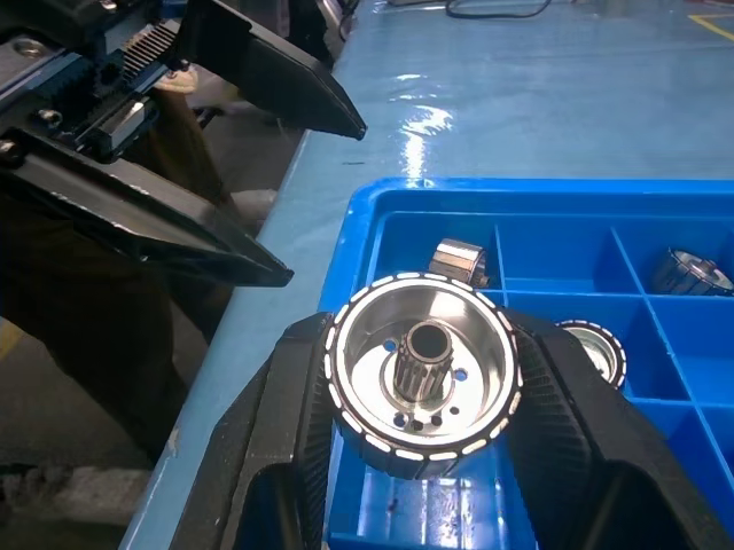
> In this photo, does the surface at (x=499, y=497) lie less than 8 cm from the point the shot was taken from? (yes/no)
No
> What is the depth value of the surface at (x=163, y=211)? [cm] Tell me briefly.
10.3 cm from the camera.
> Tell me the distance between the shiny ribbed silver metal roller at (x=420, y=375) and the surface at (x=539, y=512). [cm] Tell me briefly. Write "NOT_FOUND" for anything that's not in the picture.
Roughly 2.9 cm.
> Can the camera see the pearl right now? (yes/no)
No
